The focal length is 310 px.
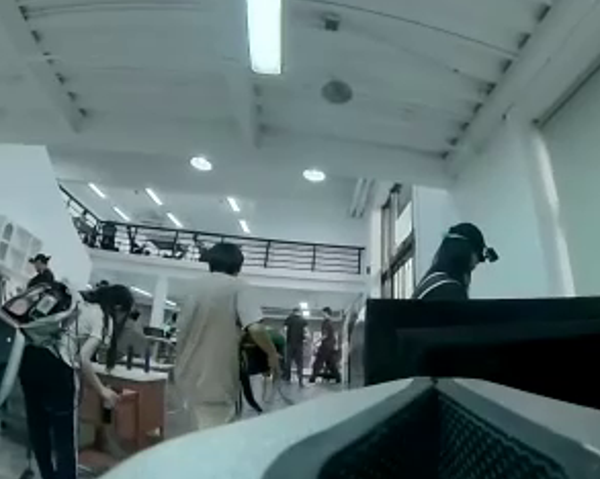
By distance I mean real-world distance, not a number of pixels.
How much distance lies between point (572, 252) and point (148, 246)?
5.606 meters

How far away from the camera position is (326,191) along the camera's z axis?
399.7cm

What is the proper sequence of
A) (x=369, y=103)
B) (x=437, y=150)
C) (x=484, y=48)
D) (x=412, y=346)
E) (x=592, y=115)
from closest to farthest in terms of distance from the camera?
(x=412, y=346) → (x=592, y=115) → (x=484, y=48) → (x=369, y=103) → (x=437, y=150)

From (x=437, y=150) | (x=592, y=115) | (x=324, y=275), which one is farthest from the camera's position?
(x=324, y=275)

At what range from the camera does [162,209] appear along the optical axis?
189.54 inches

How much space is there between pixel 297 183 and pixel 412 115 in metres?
1.643

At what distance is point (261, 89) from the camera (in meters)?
2.443

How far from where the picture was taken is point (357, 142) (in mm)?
2843

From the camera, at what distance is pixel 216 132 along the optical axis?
9.654ft

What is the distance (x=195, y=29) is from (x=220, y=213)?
281.2 cm

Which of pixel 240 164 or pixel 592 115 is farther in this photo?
pixel 240 164

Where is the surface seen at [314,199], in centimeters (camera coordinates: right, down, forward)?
(17.3, -51.9, 410.8)

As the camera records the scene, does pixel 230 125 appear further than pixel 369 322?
Yes

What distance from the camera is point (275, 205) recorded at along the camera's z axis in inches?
166.77

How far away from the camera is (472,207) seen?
229.4 cm

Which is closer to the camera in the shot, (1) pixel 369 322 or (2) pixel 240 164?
(1) pixel 369 322

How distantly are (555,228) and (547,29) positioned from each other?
1271 millimetres

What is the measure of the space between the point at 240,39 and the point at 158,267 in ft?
13.352

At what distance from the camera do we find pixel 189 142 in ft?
9.694

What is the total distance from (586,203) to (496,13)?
131.5 centimetres

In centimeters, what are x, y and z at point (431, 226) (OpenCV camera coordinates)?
(141.0, -14.7, 317.6)

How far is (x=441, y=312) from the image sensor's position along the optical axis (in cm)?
19.1

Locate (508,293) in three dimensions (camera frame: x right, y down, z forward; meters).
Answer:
(1.308, 0.374, 1.657)
